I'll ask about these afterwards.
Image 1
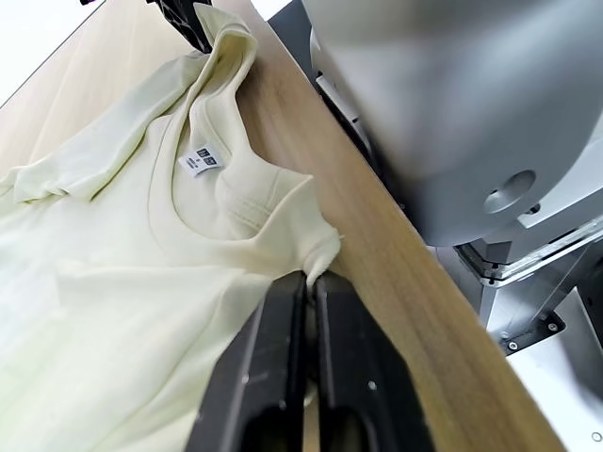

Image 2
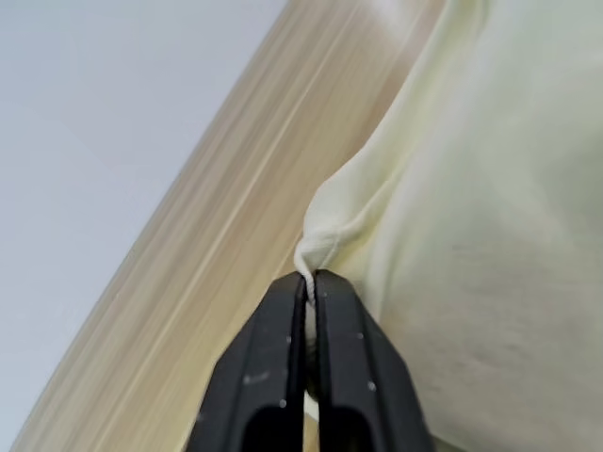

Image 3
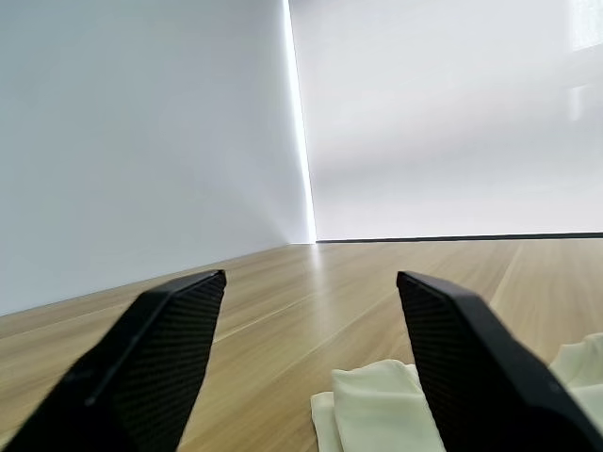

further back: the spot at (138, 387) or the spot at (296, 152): The spot at (296, 152).
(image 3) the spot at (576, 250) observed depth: 50.5 cm.
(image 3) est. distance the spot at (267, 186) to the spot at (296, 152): 17.2 cm.
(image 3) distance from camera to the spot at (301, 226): 96.0 cm.
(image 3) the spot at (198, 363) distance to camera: 8.1 cm.
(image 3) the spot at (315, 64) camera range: 89.7 cm.
